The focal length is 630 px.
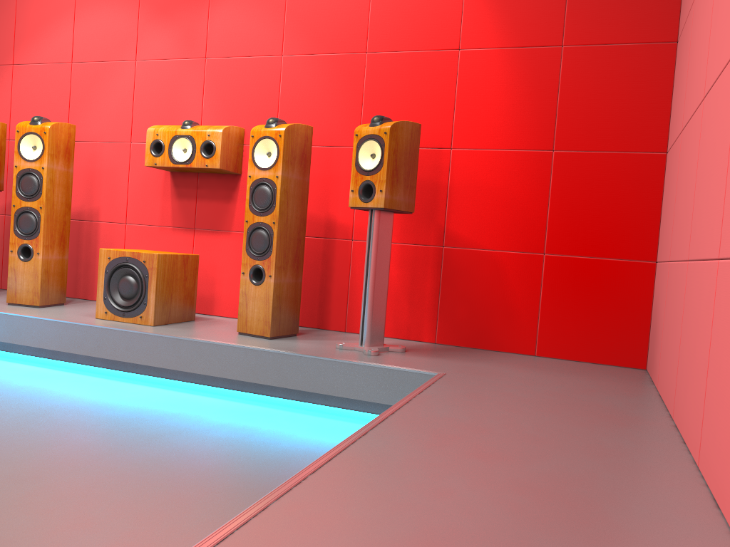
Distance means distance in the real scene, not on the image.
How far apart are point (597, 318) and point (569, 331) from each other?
0.46 feet

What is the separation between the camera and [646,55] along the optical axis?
2.90 metres

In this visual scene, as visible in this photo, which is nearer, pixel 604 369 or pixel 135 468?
pixel 135 468

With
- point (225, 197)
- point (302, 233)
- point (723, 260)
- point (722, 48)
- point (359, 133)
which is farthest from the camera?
point (225, 197)

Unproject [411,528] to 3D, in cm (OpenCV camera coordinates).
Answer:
(8, 43, 106)

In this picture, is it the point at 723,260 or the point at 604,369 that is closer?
the point at 723,260

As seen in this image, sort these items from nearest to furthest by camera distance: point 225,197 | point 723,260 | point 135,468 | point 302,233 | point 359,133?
point 723,260 → point 135,468 → point 359,133 → point 302,233 → point 225,197

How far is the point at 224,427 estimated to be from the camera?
2378 mm

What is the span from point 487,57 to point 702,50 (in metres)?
1.24

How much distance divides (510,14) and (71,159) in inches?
99.5

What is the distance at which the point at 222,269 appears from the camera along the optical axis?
12.1ft

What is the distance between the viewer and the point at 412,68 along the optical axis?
3277 millimetres

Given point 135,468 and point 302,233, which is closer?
point 135,468

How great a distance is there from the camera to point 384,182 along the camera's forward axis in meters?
2.73

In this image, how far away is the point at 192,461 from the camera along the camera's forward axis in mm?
1993

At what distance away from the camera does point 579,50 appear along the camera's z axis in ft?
9.84

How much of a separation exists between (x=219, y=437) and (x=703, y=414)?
154cm

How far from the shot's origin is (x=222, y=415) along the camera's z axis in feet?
8.32

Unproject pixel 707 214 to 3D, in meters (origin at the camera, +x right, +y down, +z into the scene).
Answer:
(0.92, -0.16, 1.69)

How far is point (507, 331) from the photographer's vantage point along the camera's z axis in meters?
3.13

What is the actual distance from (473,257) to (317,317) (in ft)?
3.00

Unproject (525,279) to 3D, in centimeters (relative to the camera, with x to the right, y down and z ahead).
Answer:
(79, 3, 310)

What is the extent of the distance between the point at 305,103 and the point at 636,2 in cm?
171
